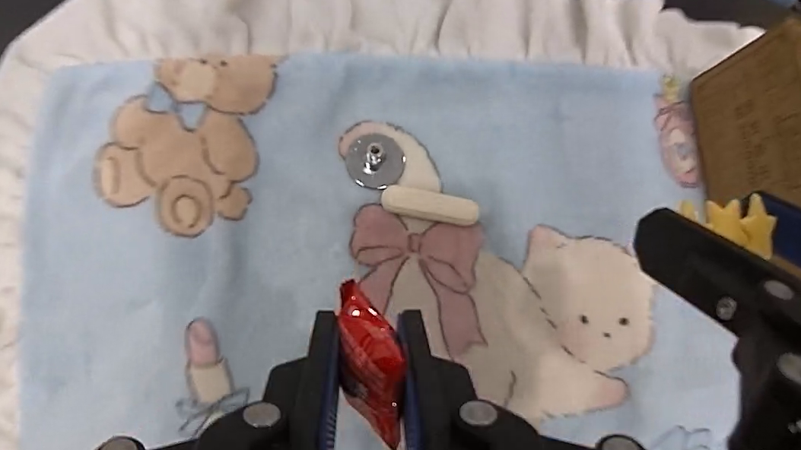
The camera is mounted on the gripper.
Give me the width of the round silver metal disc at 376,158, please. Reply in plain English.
Something like 0.039 m.

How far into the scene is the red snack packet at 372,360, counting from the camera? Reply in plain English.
It's about 0.098 m away.

